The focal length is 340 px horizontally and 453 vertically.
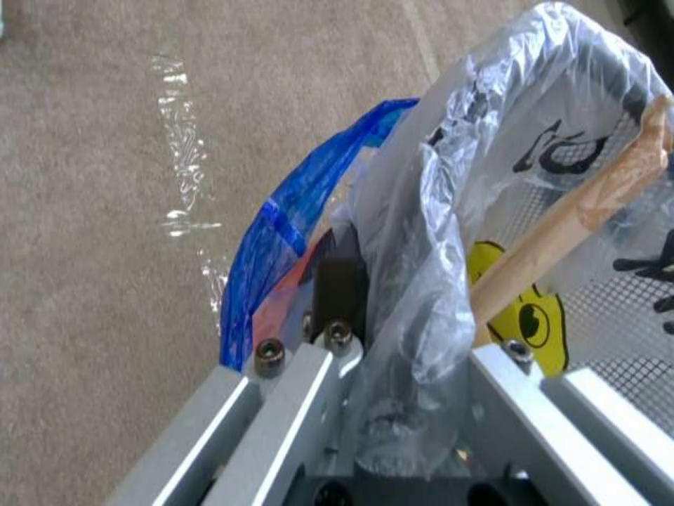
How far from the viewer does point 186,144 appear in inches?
16.95

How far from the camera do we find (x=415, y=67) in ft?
2.307

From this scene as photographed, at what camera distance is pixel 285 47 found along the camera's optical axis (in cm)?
54.4

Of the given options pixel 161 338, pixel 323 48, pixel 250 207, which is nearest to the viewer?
pixel 161 338

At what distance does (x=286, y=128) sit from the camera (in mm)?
510

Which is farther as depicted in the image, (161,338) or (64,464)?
(161,338)

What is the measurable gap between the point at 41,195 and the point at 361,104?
1.481 feet

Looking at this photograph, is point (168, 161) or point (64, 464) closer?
point (64, 464)

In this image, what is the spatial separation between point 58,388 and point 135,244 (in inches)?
4.84

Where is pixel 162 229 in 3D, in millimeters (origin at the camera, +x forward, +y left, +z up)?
(393, 200, 20)

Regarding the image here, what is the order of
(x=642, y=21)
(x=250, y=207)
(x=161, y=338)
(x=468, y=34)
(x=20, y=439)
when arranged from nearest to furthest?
(x=20, y=439) → (x=161, y=338) → (x=250, y=207) → (x=468, y=34) → (x=642, y=21)

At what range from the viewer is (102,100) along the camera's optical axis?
0.395 meters

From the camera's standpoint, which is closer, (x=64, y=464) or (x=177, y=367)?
(x=64, y=464)

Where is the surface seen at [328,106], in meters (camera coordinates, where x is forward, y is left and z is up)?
(0.559, 0.013, 0.178)

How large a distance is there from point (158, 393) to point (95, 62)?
0.981 feet

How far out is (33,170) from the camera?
13.76 inches

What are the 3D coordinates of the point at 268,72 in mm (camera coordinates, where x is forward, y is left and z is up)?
(518, 103, 205)

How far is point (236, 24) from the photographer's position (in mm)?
508

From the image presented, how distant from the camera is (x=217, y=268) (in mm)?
410

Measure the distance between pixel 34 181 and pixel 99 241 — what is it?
75mm

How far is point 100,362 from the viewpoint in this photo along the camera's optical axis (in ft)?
1.085

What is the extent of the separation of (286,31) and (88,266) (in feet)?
1.267

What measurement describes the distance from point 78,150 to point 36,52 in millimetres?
99
